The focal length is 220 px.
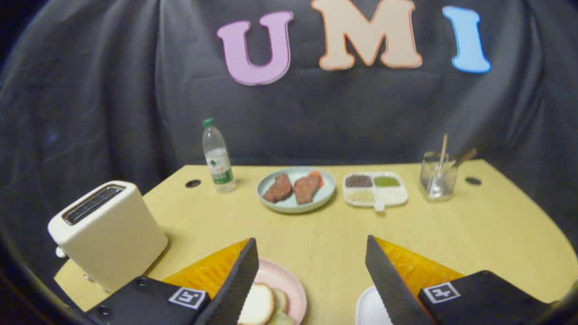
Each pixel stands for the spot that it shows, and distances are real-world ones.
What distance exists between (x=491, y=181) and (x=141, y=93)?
1.30 metres

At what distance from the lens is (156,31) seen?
64.0cm

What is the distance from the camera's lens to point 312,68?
64.9 cm

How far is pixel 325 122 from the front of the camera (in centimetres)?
73.3

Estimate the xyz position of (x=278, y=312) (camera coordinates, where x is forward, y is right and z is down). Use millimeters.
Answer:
(227, -21, 229)

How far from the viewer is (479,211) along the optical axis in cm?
37.3

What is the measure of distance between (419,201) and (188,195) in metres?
0.63

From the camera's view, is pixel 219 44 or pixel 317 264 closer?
pixel 317 264

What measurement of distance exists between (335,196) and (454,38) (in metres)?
0.71

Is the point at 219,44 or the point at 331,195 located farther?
the point at 219,44

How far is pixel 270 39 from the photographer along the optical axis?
626mm

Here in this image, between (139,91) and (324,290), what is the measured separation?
3.089 feet

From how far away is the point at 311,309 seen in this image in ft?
0.82

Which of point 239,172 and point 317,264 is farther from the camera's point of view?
point 239,172

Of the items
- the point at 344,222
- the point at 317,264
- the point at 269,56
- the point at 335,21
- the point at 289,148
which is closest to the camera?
the point at 317,264

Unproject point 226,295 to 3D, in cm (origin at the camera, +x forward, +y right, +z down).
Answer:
(8.1, -3.1, 7.0)

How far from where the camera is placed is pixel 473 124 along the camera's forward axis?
0.55 meters

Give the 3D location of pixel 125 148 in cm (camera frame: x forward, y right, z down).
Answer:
(70.0, -65.9, -5.6)

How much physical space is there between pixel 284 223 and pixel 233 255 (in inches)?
13.95

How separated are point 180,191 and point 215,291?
0.63 m

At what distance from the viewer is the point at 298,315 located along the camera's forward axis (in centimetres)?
22.6

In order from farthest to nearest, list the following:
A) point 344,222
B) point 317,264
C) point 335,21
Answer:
point 335,21, point 344,222, point 317,264

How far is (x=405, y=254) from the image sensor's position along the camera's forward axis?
10.6 centimetres
